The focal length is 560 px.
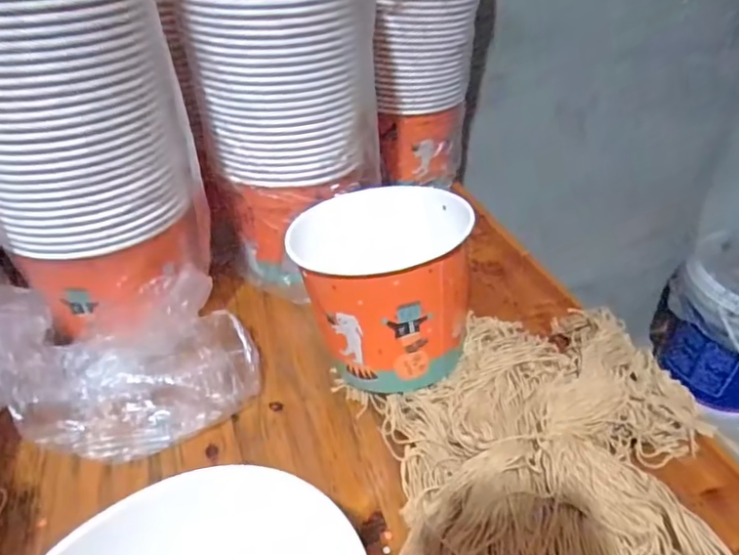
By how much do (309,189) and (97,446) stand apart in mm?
306

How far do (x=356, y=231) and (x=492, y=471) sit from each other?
22.7 cm

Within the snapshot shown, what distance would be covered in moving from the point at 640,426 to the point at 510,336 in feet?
0.444

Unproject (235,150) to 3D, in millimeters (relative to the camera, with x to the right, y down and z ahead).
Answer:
(-133, -127, 566)

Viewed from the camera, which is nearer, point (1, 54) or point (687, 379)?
point (1, 54)

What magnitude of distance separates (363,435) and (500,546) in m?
0.153

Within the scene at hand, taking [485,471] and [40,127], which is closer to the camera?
[485,471]

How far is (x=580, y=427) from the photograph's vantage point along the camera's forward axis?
415 mm

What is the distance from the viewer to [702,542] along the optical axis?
354 millimetres

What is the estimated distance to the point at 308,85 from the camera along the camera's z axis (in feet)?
1.797

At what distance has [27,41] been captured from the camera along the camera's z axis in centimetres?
40.2

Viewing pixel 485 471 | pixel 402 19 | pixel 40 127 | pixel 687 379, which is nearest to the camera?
pixel 485 471

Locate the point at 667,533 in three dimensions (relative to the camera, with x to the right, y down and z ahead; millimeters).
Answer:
(190, 163, 351)

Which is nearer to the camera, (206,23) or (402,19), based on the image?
(206,23)

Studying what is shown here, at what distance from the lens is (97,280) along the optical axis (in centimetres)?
50.5

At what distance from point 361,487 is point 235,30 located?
1.358ft

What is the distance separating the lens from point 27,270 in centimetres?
51.2

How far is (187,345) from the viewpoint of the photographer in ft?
1.711

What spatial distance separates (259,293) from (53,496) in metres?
0.281

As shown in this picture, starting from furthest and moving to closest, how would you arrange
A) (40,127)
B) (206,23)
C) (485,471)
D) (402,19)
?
(402,19) → (206,23) → (40,127) → (485,471)

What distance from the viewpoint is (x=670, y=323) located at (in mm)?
1343

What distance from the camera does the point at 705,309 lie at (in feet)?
3.936

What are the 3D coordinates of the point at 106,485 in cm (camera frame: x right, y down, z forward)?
(-20.8, 16.5, 45.3)
